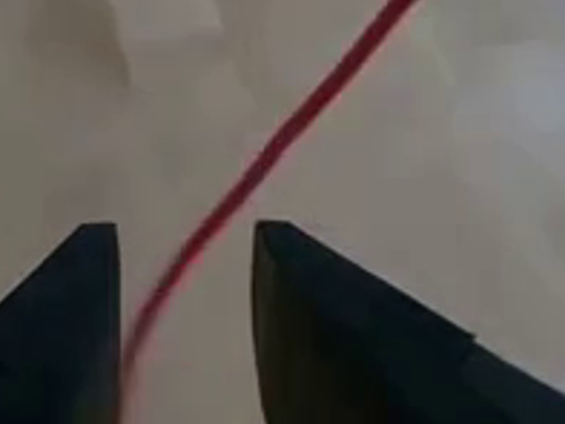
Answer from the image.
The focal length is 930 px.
* **farther object (the surface at (73, 362) | the surface at (417, 35)):** The surface at (417, 35)
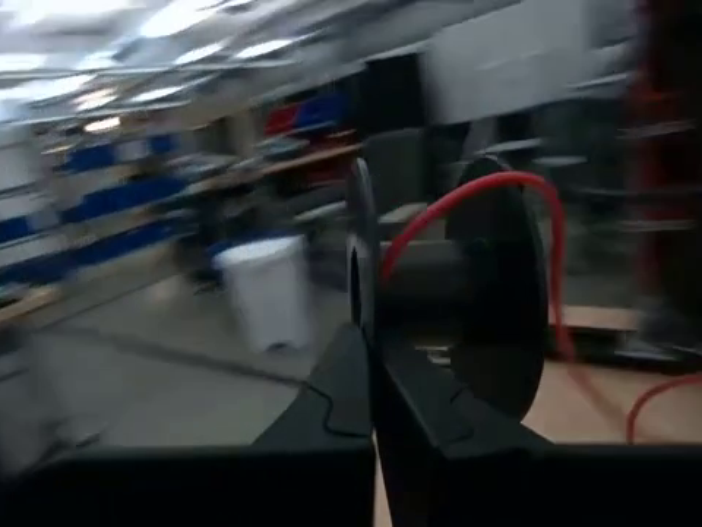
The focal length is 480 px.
* **farther object (the surface at (509, 131) | the surface at (35, 271)):** The surface at (509, 131)
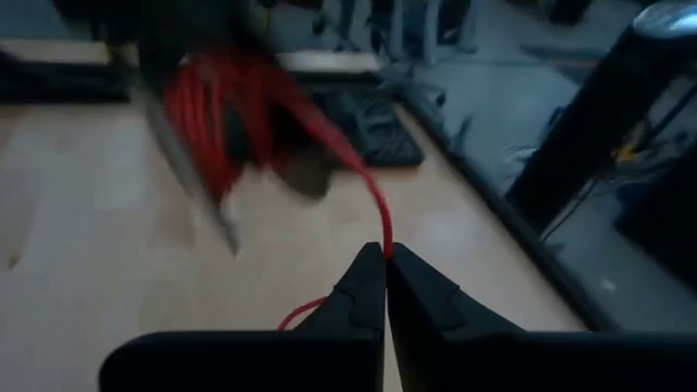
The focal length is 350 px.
* **farther object (the surface at (443, 101) | the surface at (225, 305)):** The surface at (443, 101)
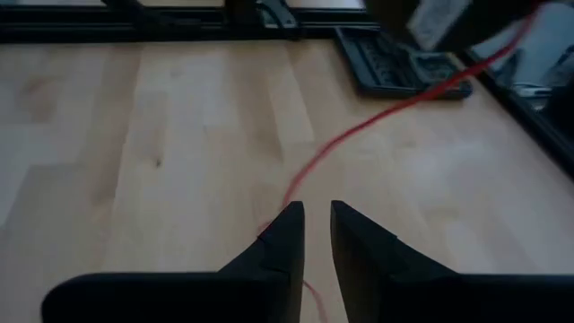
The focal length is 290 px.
* **farther object (the surface at (35, 43) | the table at (386, 170)):** The surface at (35, 43)
